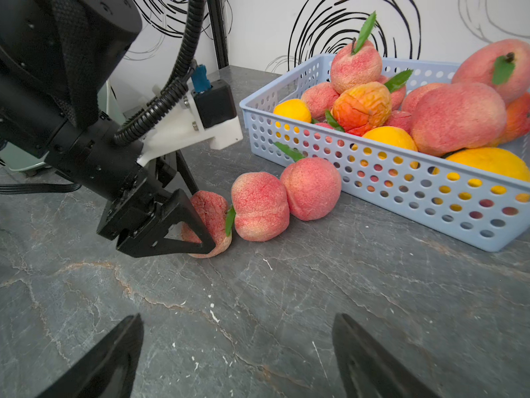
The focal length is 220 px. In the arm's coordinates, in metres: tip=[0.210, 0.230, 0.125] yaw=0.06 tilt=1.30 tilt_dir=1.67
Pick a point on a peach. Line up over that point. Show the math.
Peach: pixel (212, 207)
Going straight down, the gripper lands at: (262, 386)
Gap right in the picture ≈ -0.041 m
Gap up in the picture ≈ 0.141 m
Picture right, in the arm's axes = (cos(yaw), sin(yaw)) = (cos(0.06), sin(0.06)) = (0.998, 0.060)
Picture up, in the arm's axes = (-sin(yaw), cos(yaw)) = (-0.060, 0.998)
Move = gap right * picture right + gap up * picture up = -0.041 * (0.998, 0.060) + 0.141 * (-0.060, 0.998) = (-0.049, 0.138) m
New position = tip + move = (0.210, 0.230) + (-0.049, 0.138) = (0.161, 0.368) m
Length of the move = sqrt((-0.049)^2 + 0.138^2) = 0.146 m
Already lined up (within 0.02 m)? 0.146 >= 0.02, so no
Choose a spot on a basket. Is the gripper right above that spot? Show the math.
Basket: pixel (407, 192)
Going straight down, the gripper lands at: (262, 386)
Gap right in the picture ≈ 0.169 m
Gap up in the picture ≈ 0.143 m
Picture right, in the arm's axes = (cos(yaw), sin(yaw)) = (cos(0.06), sin(0.06)) = (0.998, 0.060)
Picture up, in the arm's axes = (-sin(yaw), cos(yaw)) = (-0.060, 0.998)
Move = gap right * picture right + gap up * picture up = 0.169 * (0.998, 0.060) + 0.143 * (-0.060, 0.998) = (0.160, 0.153) m
New position = tip + move = (0.210, 0.230) + (0.160, 0.153) = (0.370, 0.383) m
Length of the move = sqrt(0.160^2 + 0.153^2) = 0.221 m
Lined up (within 0.02 m)? 0.221 >= 0.02, so no
